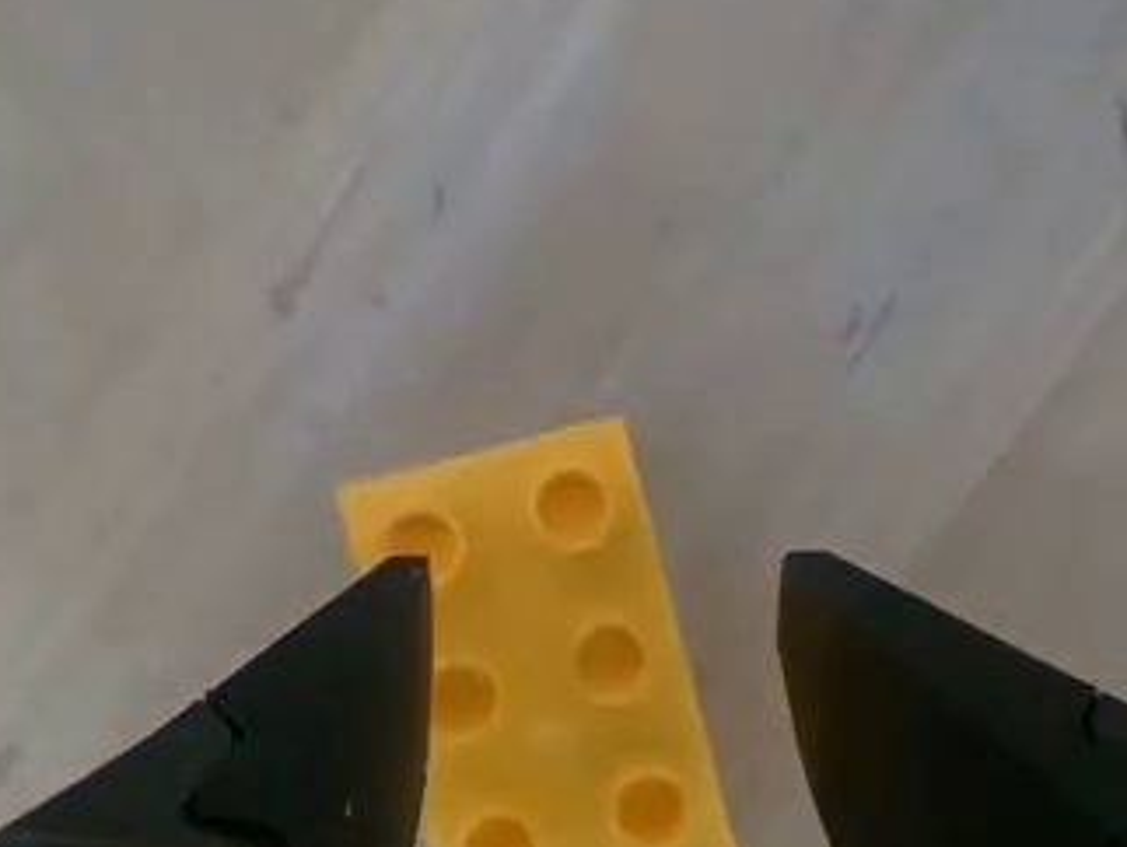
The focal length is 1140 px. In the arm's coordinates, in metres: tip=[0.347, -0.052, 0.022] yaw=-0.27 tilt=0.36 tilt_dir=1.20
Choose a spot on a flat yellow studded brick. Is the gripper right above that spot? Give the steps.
Flat yellow studded brick: at (565, 743)
Where the gripper would land: (587, 578)
Gap right in the picture ≈ -0.003 m
Gap up in the picture ≈ -0.016 m
Picture right, in the arm's axes = (cos(yaw), sin(yaw)) = (cos(-0.27), sin(-0.27)) = (0.964, -0.267)
Picture up, in the arm's axes = (-sin(yaw), cos(yaw)) = (0.267, 0.964)
Move = gap right * picture right + gap up * picture up = -0.003 * (0.964, -0.267) + (-0.016) * (0.267, 0.964) = (-0.007, -0.015) m
New position = tip + move = (0.347, -0.052) + (-0.007, -0.015) = (0.340, -0.067) m
Length of the move = sqrt((-0.007)^2 + (-0.015)^2) = 0.017 m
Lined up (within 0.02 m)? 0.017 < 0.02, so yes
